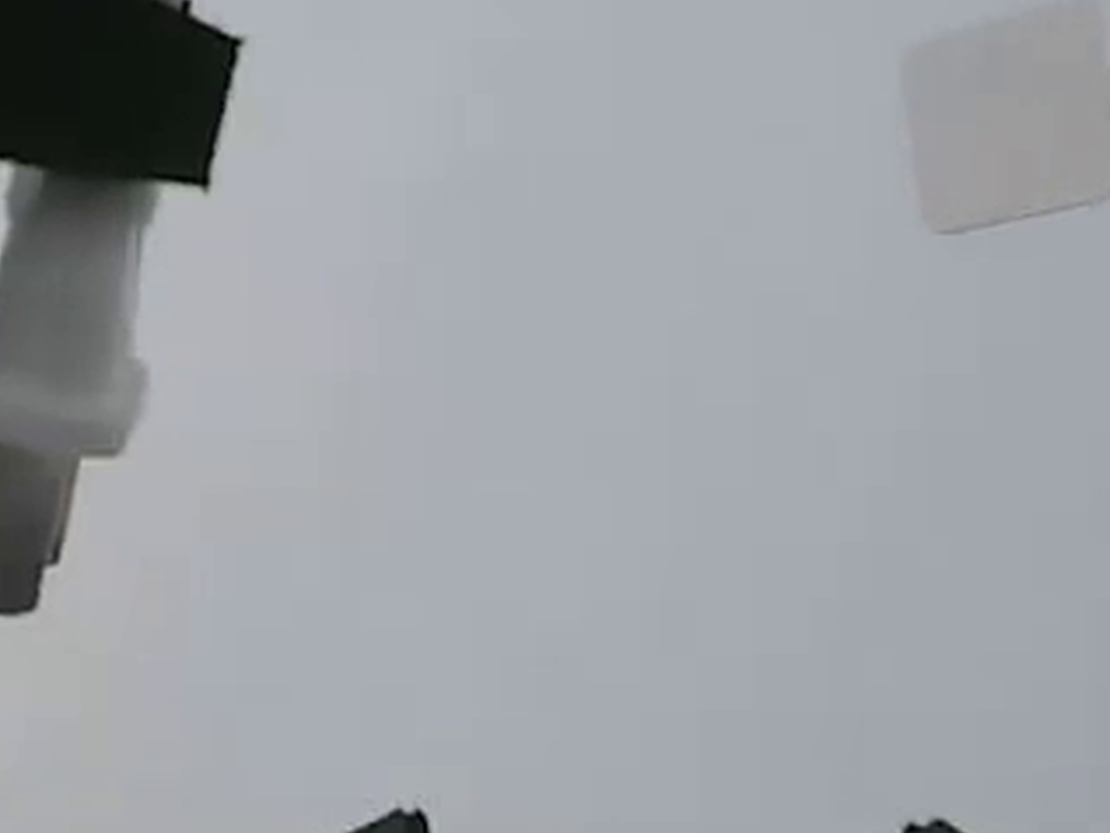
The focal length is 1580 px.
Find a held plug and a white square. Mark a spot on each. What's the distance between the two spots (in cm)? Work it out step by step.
Held plug: at (47, 386), depth ≈ 11.3 cm
White square: at (1017, 113), depth ≈ 43.1 cm
Difference in the image plane ≈ 19.2 cm
Depth difference = 43.1 - 11.3 = 31.8 cm
Total distance = √(difference in the image plane² + depth difference²) = √(19.2² + 31.8²) = 37.1 cm
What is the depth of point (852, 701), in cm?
46.6
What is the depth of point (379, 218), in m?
0.515
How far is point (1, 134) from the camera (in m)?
0.100
